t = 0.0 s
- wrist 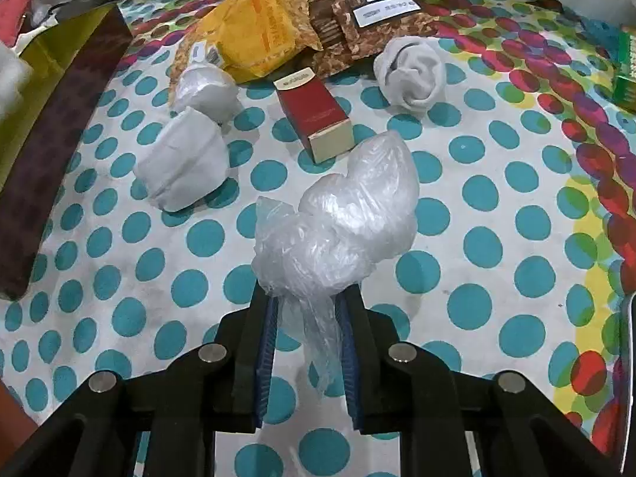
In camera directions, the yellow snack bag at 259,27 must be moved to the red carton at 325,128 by 5 cm right, 9 cm down and 4 cm back.
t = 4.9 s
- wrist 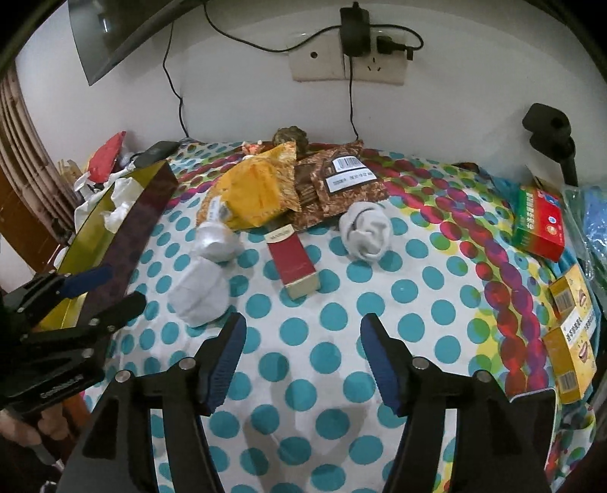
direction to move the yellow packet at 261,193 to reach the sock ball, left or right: right
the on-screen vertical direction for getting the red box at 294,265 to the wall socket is up
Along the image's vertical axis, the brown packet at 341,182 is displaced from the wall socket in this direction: down.
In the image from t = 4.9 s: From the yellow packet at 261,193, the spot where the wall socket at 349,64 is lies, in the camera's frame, 11 cm right, 20 cm up and 1 cm forward.
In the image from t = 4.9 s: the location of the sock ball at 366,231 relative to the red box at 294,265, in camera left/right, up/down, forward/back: 6 cm right, 3 cm up and 1 cm back
